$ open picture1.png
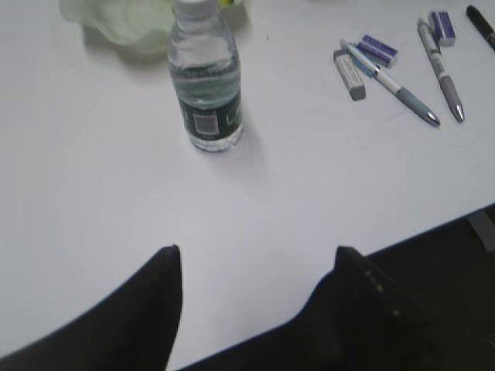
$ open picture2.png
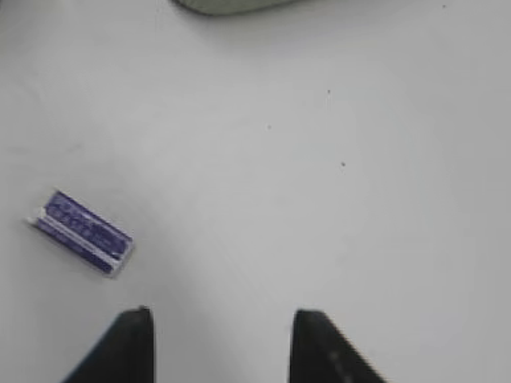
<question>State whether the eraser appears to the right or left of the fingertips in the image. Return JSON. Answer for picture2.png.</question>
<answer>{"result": "left"}</answer>
